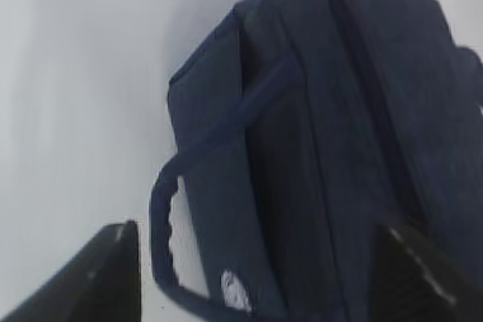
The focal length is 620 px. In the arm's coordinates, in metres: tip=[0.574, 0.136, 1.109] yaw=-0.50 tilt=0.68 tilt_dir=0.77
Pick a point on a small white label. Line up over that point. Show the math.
Small white label: pixel (235, 292)
Spot straight below the gripper: (140, 279)
Offset right in the picture ≈ 0.048 m
Offset up in the picture ≈ -0.006 m
Picture right, in the arm's axes = (cos(yaw), sin(yaw)) = (cos(-0.50), sin(-0.50)) = (0.878, -0.479)
Picture up, in the arm's axes = (-sin(yaw), cos(yaw)) = (0.479, 0.878)
Move = offset right · picture right + offset up · picture up = 0.048 · (0.878, -0.479) + (-0.006) · (0.479, 0.878) = (0.039, -0.028) m
Goal = tip + move = (0.574, 0.136) + (0.039, -0.028) = (0.613, 0.108) m
Distance to move = √(0.039² + (-0.028)²) = 0.048 m
Lined up to begin with (within 0.02 m)? 0.048 ≥ 0.02, so no
